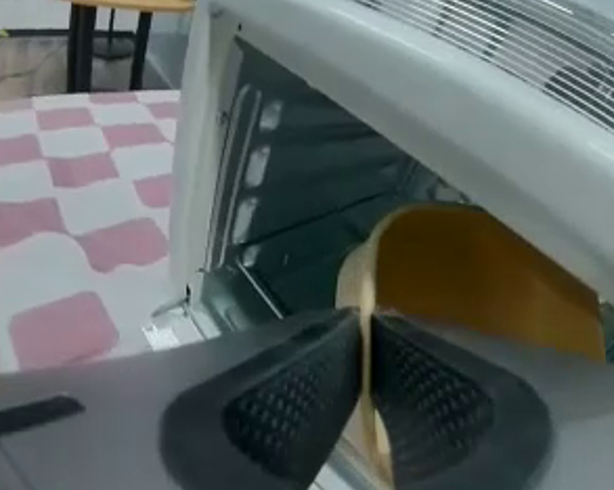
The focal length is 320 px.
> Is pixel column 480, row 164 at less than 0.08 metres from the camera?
Yes
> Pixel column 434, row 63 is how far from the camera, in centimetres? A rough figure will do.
The camera is 6 centimetres from pixel column 434, row 63.
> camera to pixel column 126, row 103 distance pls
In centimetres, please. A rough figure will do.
I'd say 48 centimetres.
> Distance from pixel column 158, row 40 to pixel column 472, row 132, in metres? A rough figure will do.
Roughly 2.73 metres in a straight line.
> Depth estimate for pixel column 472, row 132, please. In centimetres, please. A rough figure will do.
6 centimetres, roughly.
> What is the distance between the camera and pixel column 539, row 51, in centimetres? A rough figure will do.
It's 56 centimetres away.
